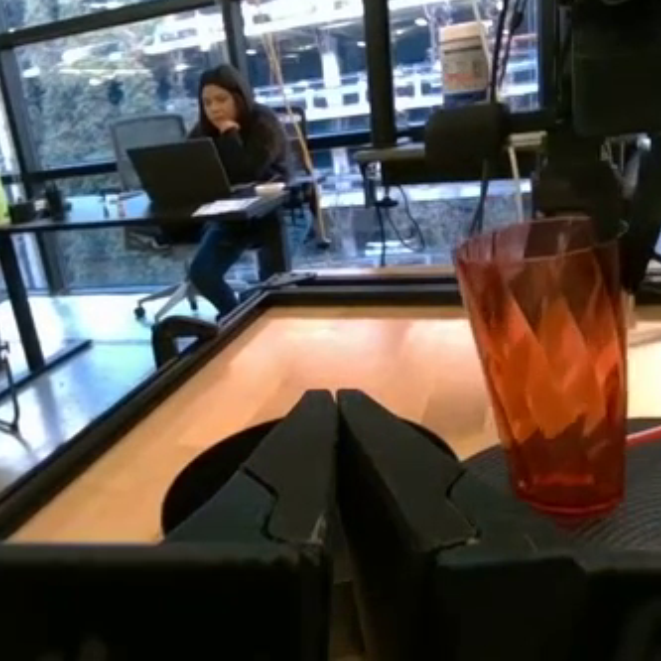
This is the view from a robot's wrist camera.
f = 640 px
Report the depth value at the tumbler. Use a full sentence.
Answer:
The distance between the camera and the tumbler comes out to 13.5in.
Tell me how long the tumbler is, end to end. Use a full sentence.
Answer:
Based on the photo, the length of the tumbler is estimated at 6.7in.
